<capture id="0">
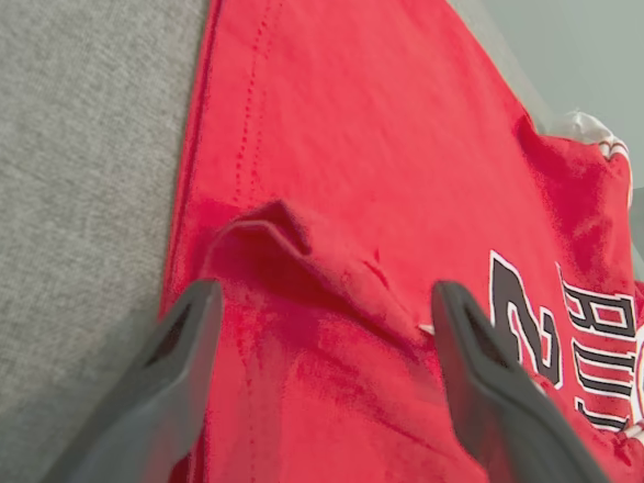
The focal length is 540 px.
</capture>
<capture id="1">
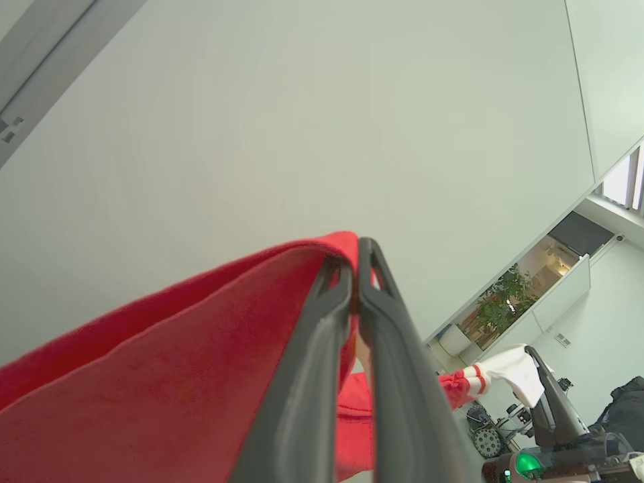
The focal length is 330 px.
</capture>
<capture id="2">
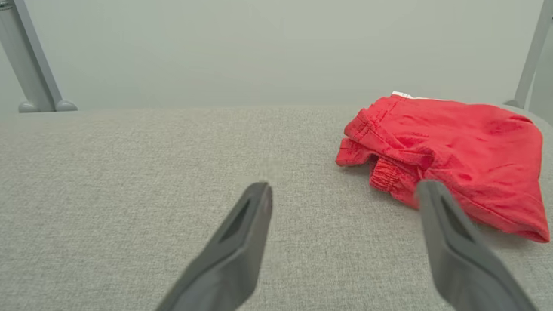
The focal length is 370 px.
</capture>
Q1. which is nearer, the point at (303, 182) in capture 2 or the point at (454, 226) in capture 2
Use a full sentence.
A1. When the point at (303, 182) in capture 2 and the point at (454, 226) in capture 2 are compared by distance to the camera, the closer is the point at (454, 226) in capture 2.

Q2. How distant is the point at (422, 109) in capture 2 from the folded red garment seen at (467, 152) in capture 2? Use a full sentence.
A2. The folded red garment seen at (467, 152) in capture 2 and the point at (422, 109) in capture 2 are 6.9 cm apart.

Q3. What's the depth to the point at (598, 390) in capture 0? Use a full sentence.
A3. The point at (598, 390) in capture 0 lies at roughly 27.2 cm from the camera.

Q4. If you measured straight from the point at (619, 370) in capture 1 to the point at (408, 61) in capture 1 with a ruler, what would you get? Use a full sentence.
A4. Going straight from the point at (619, 370) in capture 1 to the point at (408, 61) in capture 1 covers 348.3 cm.

